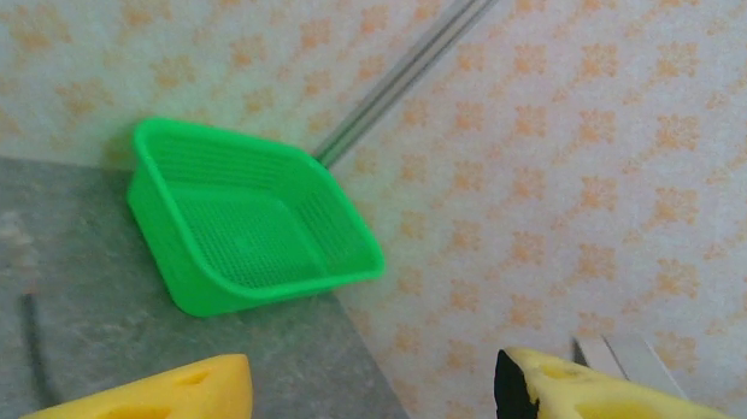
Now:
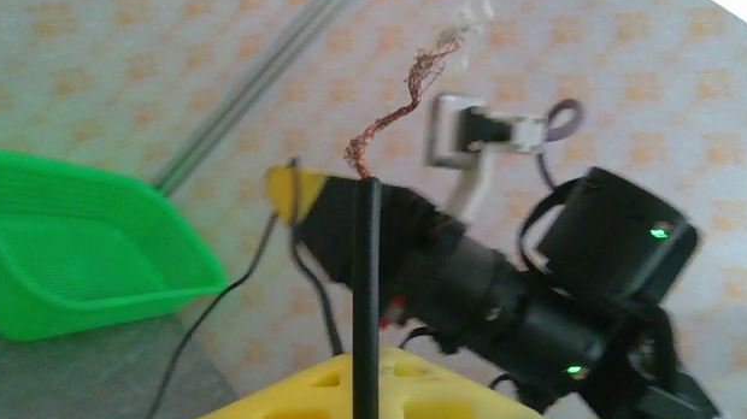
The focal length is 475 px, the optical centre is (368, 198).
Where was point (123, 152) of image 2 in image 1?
[290, 122]
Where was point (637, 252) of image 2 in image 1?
moved
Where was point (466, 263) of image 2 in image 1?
moved
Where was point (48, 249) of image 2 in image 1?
[220, 219]
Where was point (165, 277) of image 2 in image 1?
[323, 252]
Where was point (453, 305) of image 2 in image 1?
moved
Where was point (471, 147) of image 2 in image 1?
moved
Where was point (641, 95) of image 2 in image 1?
out of view
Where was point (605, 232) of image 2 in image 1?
moved
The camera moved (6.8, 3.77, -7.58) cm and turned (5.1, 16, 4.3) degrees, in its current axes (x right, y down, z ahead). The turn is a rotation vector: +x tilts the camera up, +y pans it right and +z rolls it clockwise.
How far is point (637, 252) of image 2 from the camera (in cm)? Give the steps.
In image 1: it moved, so can't triangulate
Depth: about 24.0 cm
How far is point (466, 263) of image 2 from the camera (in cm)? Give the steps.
In image 1: it moved, so can't triangulate
Depth: about 24.9 cm
